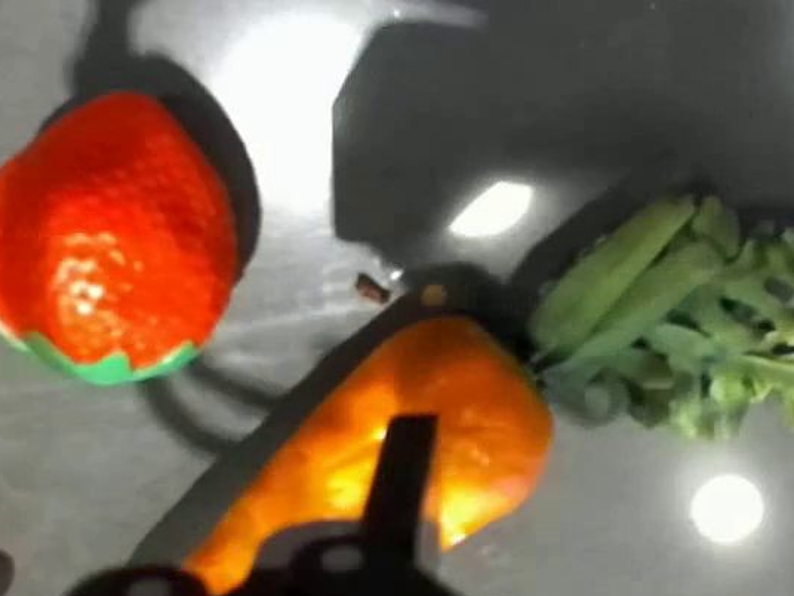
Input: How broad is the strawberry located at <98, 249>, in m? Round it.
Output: 0.04 meters
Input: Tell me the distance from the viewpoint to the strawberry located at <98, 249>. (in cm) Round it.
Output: 18 centimeters
